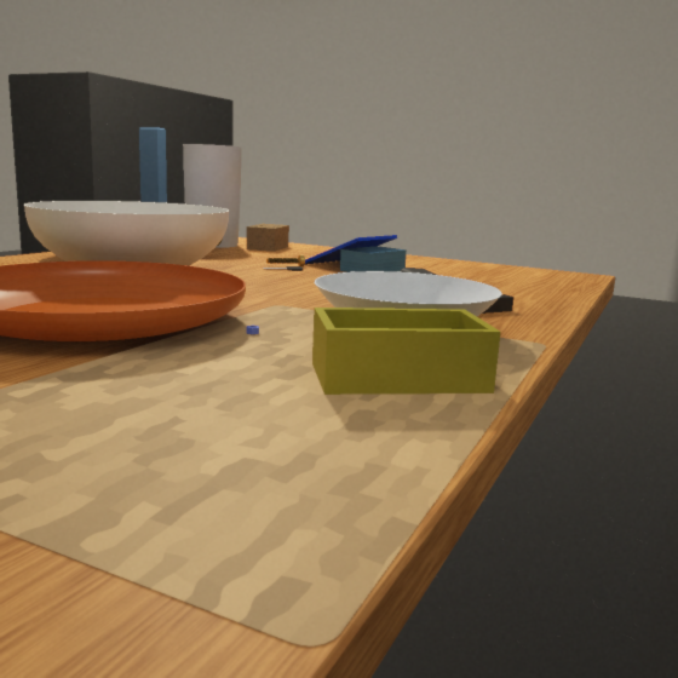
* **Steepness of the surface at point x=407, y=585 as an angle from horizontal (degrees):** 90
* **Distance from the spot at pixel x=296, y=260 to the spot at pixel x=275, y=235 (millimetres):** 167
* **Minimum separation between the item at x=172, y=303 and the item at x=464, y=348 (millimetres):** 84
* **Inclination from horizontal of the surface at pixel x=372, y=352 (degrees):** 90
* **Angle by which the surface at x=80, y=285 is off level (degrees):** 26
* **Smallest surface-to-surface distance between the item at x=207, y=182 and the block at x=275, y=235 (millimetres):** 27
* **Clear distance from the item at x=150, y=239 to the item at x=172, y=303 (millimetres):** 25
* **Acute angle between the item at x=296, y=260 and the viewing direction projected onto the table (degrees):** 71
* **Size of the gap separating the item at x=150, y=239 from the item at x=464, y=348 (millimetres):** 294
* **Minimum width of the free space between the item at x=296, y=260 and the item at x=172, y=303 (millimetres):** 240
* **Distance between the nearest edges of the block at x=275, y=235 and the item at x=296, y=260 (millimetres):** 152
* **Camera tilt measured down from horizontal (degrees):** 14
